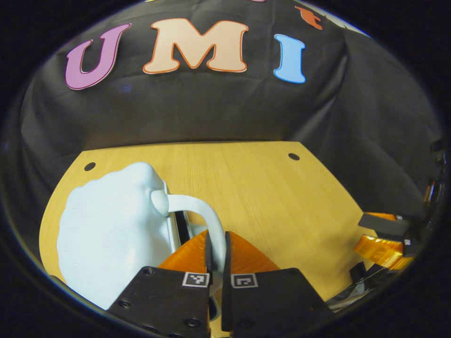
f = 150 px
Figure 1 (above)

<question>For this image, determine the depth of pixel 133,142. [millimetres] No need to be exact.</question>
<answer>536 mm</answer>
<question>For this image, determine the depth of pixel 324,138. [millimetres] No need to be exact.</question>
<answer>799 mm</answer>
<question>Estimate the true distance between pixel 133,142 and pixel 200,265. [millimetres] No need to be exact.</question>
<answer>621 mm</answer>
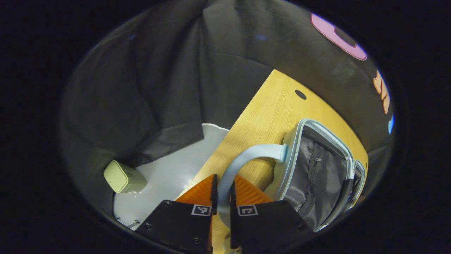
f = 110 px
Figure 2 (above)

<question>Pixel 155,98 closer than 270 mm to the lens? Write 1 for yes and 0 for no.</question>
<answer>0</answer>
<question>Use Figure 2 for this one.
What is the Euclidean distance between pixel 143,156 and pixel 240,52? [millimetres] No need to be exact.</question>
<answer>841 mm</answer>
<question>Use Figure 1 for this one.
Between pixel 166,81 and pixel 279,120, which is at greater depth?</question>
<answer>pixel 279,120</answer>
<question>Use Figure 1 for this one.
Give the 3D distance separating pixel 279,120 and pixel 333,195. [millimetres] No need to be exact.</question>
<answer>439 mm</answer>
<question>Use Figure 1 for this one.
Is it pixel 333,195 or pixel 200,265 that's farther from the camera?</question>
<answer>pixel 333,195</answer>
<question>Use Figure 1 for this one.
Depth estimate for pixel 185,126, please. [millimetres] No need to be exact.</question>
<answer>554 mm</answer>
